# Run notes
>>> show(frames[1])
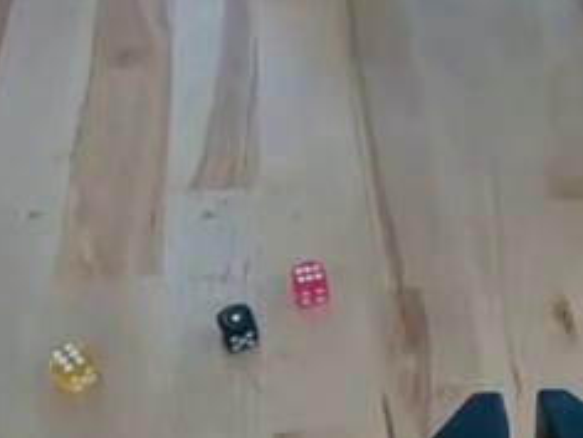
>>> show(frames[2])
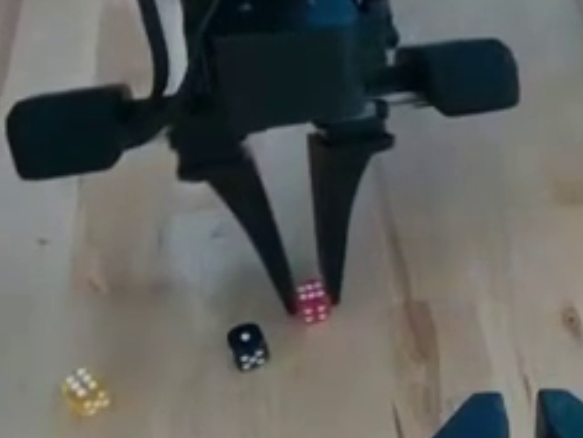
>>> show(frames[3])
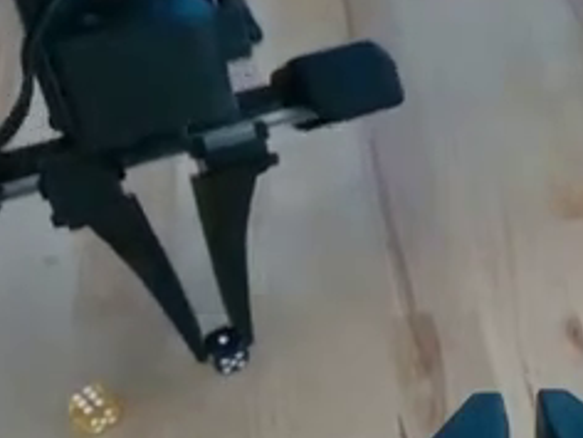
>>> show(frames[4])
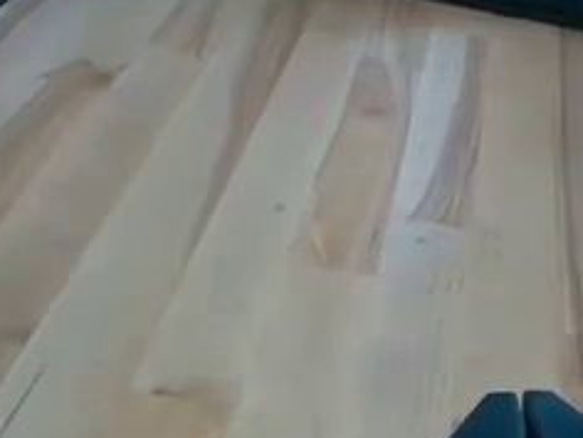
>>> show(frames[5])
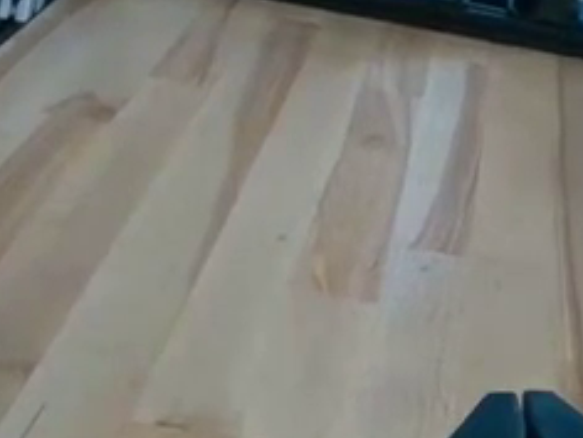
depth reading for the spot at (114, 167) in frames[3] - 297 mm
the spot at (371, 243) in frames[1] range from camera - 370 mm
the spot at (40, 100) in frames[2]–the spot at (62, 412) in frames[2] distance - 117 mm
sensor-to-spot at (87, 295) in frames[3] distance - 377 mm
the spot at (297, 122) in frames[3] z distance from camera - 333 mm
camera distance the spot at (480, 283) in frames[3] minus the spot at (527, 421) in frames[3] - 51 mm
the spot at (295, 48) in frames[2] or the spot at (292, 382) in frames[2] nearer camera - the spot at (295, 48) in frames[2]
